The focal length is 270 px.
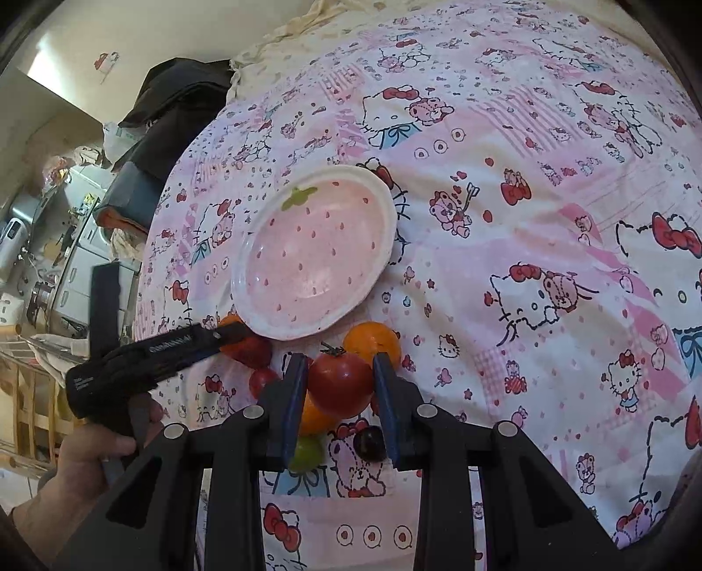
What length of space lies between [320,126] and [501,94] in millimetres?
265

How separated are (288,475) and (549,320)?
223 millimetres

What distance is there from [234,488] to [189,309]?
1.180 feet

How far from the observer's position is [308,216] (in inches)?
12.36

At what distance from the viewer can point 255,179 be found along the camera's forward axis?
0.389m

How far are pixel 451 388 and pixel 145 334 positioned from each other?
1.600 feet

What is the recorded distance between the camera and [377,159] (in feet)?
0.823

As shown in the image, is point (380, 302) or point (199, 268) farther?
point (199, 268)

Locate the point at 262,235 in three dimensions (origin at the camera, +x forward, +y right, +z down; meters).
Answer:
(0.323, -0.097, -0.071)

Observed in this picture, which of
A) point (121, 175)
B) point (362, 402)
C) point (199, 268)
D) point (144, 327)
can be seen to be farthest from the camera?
point (121, 175)

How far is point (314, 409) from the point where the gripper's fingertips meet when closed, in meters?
0.067

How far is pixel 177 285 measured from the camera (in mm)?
369

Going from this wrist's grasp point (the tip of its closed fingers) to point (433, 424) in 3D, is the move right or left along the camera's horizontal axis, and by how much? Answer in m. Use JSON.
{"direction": "right", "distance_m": 0.026}

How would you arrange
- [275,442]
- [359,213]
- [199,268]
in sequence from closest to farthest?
[275,442] < [359,213] < [199,268]

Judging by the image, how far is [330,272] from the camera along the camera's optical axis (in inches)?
10.53

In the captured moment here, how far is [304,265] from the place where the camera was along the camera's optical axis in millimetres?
288

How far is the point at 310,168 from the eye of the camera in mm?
314

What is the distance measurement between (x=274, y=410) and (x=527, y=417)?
0.147 m

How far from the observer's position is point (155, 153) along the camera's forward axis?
563 mm

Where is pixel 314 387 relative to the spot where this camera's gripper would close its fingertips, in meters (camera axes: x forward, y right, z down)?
(-0.015, -0.012, 0.005)

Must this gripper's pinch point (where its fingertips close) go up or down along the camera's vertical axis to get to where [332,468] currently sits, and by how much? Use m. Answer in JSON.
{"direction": "down", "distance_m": 0.097}

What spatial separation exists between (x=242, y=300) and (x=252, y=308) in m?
0.018

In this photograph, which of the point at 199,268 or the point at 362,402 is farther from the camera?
the point at 199,268

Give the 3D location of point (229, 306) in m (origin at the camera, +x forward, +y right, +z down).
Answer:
(0.315, -0.136, 0.017)

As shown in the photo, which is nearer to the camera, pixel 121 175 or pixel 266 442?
pixel 266 442

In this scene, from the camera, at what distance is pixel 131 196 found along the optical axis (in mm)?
469

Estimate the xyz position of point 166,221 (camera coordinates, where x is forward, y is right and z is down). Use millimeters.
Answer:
(454, -353, -143)
